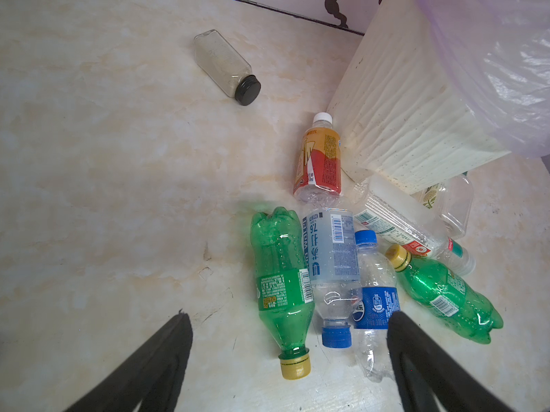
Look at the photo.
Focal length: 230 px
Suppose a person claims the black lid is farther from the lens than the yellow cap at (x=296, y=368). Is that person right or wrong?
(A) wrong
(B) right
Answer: B
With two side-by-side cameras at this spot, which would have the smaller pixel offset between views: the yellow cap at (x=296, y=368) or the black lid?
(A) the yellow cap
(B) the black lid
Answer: B
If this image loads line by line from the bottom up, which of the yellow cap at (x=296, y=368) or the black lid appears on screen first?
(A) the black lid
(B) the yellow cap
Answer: B
